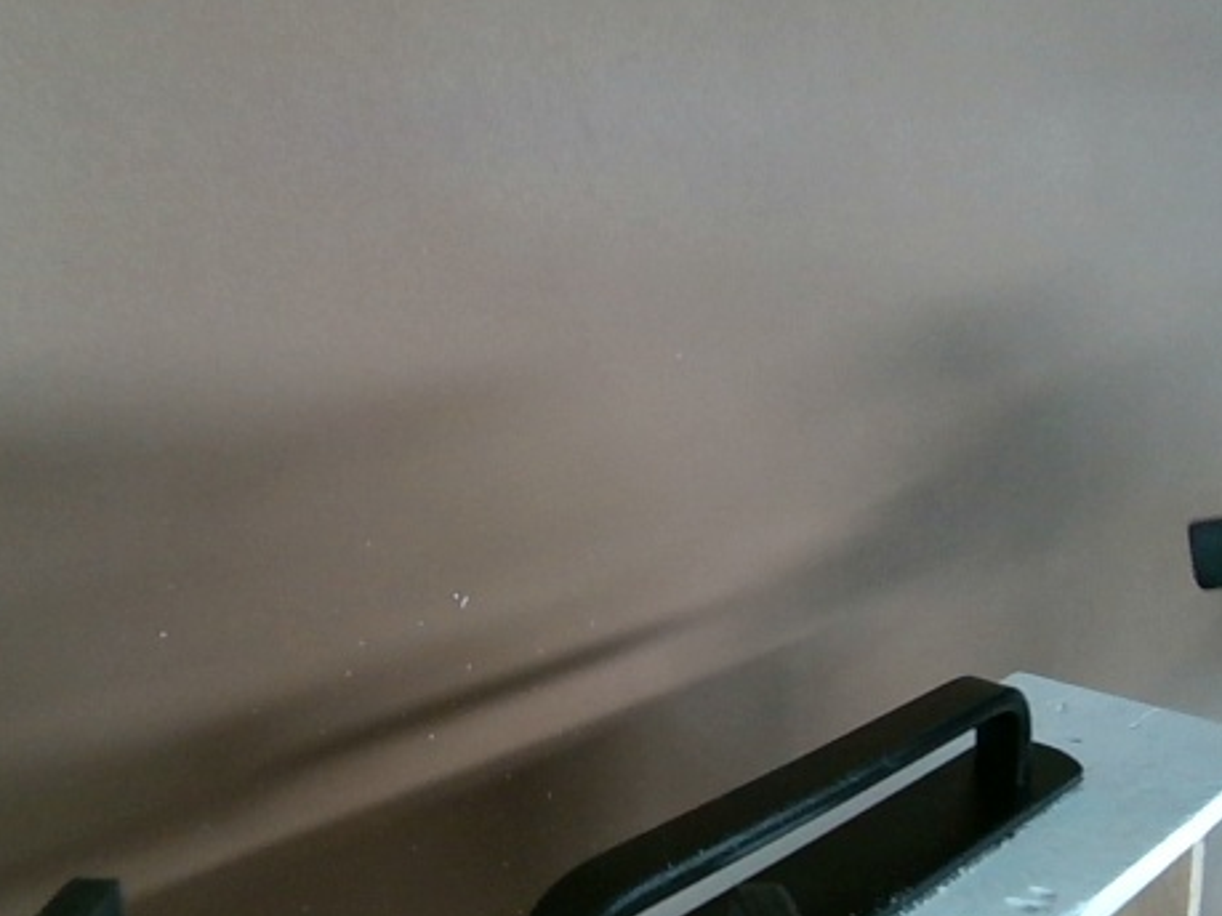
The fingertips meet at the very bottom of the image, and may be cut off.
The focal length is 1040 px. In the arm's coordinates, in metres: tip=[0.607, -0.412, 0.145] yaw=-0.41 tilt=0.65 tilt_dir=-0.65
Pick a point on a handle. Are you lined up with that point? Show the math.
Handle: pixel (597, 909)
Going straight down, the gripper lands at: (153, 667)
Gap right in the picture ~ 0.037 m
Gap up in the picture ~ -0.018 m
Picture right, in the arm's axes = (cos(yaw), sin(yaw)) = (cos(-0.41), sin(-0.41)) = (0.917, -0.399)
Picture up, in the arm's axes = (-sin(yaw), cos(yaw)) = (0.399, 0.917)
Move = gap right * picture right + gap up * picture up = 0.037 * (0.917, -0.399) + (-0.018) * (0.399, 0.917) = (0.027, -0.031) m
New position = tip + move = (0.607, -0.412) + (0.027, -0.031) = (0.634, -0.443) m
Distance to move = sqrt(0.027**2 + (-0.031)**2) = 0.041 m
Lined up (within 0.02 m)? 0.041 >= 0.02, so no
